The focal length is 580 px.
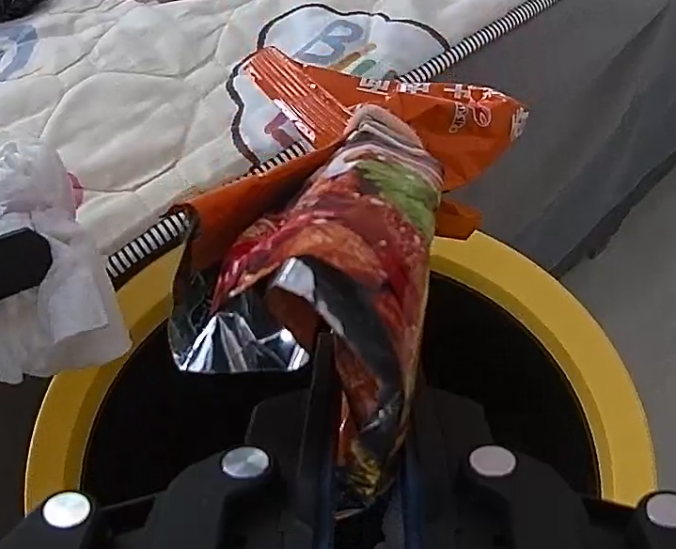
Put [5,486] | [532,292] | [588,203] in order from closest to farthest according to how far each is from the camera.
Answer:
[532,292] < [5,486] < [588,203]

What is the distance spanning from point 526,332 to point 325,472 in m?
0.206

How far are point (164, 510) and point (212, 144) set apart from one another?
25.9 cm

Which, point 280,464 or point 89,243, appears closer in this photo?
point 280,464

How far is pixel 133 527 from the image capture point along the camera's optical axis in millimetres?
74

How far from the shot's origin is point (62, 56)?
1.192ft

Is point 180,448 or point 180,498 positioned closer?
point 180,498

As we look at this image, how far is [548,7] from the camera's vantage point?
0.366 meters

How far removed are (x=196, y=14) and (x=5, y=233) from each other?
0.918 feet

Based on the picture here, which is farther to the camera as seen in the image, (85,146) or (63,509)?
(85,146)

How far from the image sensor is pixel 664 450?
695 mm

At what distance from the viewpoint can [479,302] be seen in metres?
0.279

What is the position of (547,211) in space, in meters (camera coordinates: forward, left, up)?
(0.522, -0.199, 0.057)

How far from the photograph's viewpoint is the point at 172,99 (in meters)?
0.326

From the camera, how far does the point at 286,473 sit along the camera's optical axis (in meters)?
0.082

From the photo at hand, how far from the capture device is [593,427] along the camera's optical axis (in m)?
0.230

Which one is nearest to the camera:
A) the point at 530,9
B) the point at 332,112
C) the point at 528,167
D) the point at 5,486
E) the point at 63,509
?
the point at 63,509

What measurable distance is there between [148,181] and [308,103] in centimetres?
17.3

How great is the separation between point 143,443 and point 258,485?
25.3 centimetres

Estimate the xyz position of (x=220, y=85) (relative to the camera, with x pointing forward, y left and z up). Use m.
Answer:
(0.329, 0.072, 0.112)

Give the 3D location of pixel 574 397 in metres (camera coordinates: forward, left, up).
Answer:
(0.244, -0.106, -0.058)

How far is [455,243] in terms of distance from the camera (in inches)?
10.83

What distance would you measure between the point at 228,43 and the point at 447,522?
0.342 meters
